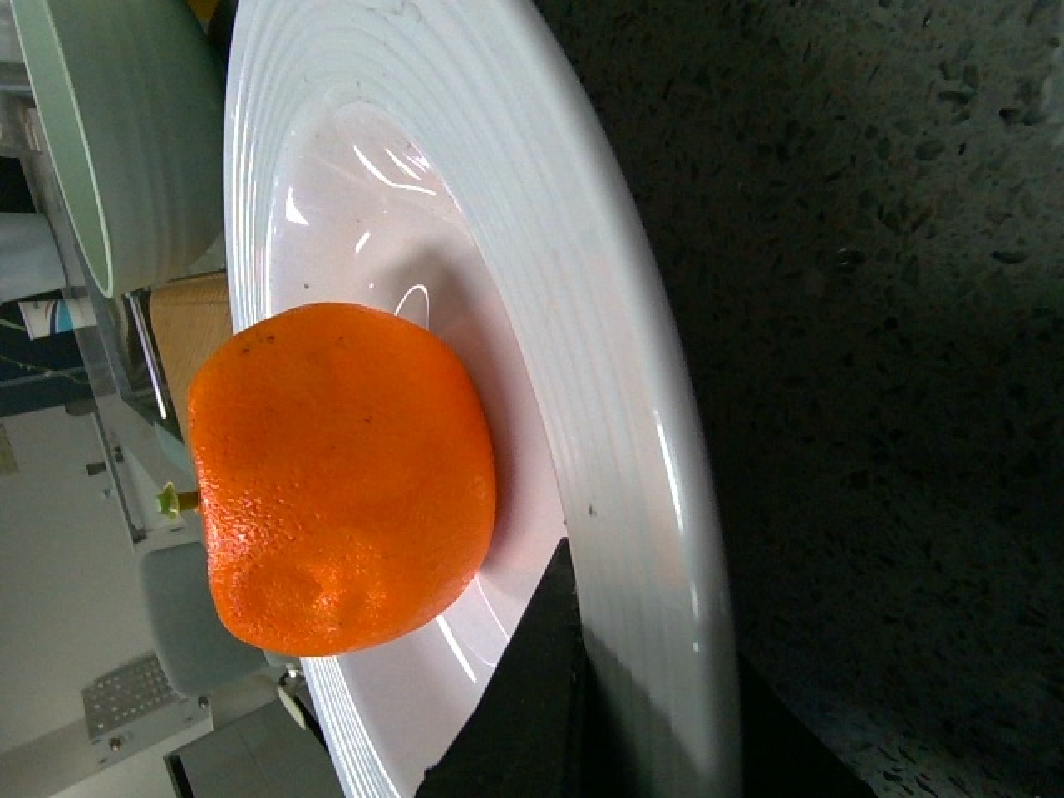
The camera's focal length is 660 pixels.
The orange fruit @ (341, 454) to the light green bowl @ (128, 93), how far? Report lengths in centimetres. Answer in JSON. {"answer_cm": 17.3}
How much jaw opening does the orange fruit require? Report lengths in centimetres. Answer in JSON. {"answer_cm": 5.6}
